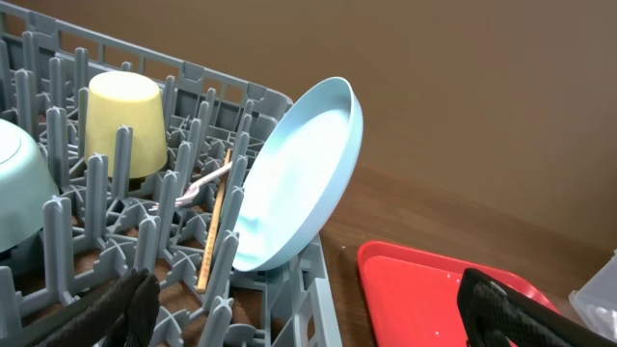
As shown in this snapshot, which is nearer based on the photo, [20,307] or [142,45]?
[20,307]

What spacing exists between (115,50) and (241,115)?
0.661 feet

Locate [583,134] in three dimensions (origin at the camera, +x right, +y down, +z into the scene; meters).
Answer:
(0.523, -0.076, 0.589)

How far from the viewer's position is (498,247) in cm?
54.1

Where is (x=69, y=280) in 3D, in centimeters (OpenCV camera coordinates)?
(-16.5, 7.4, 21.4)

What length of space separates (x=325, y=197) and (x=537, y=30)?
541 millimetres

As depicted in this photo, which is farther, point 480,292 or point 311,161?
point 311,161

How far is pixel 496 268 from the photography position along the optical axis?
44.9 centimetres

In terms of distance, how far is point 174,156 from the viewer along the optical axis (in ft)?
1.189

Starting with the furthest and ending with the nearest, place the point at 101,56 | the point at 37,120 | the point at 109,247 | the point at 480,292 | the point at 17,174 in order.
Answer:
the point at 101,56, the point at 37,120, the point at 109,247, the point at 17,174, the point at 480,292

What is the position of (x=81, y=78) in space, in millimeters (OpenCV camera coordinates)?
(-282, -119, 384)

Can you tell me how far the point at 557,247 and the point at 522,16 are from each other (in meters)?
0.456

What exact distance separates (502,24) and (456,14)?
0.079 metres

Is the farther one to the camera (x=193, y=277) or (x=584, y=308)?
(x=584, y=308)

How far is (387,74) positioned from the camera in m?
0.557

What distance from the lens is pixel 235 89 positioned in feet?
1.500

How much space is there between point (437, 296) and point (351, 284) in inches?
4.64

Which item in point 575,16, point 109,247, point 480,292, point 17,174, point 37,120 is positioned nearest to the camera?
point 480,292

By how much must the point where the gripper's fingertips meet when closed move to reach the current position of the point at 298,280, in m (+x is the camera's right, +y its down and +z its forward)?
(-0.006, 0.040, 0.122)

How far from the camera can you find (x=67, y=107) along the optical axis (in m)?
0.383

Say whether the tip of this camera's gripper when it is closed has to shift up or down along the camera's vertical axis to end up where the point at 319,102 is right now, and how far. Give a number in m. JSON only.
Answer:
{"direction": "up", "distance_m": 0.104}

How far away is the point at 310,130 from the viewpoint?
0.319 meters

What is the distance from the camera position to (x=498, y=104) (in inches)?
22.51

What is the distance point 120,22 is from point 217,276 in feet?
1.737

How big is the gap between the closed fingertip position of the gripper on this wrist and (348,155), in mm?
121

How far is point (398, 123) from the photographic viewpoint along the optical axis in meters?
0.600

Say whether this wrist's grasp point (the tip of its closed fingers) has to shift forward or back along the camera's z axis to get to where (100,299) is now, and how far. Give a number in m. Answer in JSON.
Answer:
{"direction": "back", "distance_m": 0.023}
